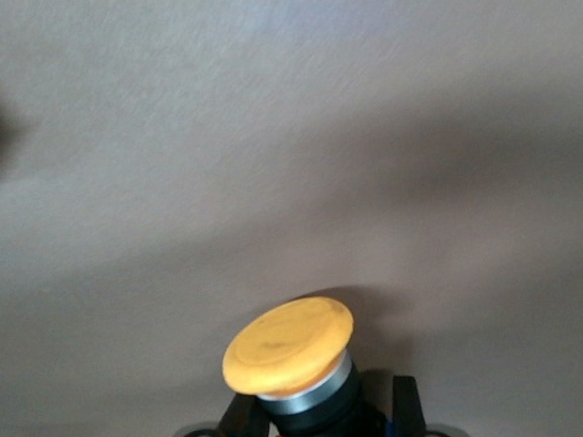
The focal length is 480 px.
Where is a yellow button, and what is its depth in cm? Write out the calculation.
Location: (283, 352)
Edges: (227, 380), (351, 317)
Size in pixels = √((351 - 227)² + (380 - 317)²) = 139 px
Physical size ≈ 3.9 cm
Distance from the camera = focal length · physical size / size in pixels = 480 · 3.9 / 139 = 13.5 cm
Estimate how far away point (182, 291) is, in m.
0.162
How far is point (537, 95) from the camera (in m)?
0.137
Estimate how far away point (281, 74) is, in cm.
14.0
